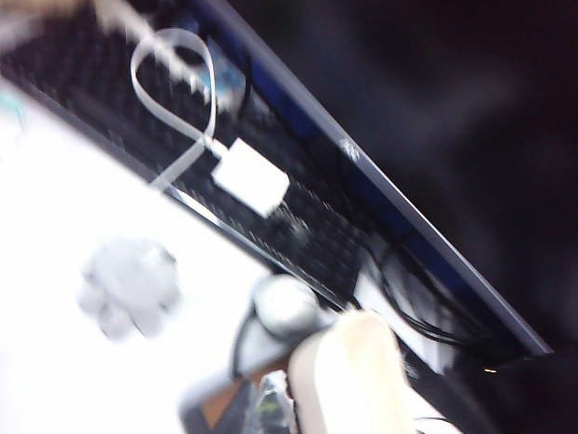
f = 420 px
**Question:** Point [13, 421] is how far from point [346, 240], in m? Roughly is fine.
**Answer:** Best guess: 0.35 metres.

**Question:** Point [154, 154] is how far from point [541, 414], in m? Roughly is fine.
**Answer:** Best guess: 0.53 metres.

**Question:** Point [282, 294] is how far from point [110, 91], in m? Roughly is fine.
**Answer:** Best guess: 0.26 metres.

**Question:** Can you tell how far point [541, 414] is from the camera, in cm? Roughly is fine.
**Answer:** Point [541, 414] sits about 51 centimetres away.

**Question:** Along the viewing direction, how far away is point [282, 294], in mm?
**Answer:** The camera is 413 millimetres from point [282, 294].

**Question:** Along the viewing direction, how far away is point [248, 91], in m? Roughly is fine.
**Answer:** It's about 0.55 metres away.

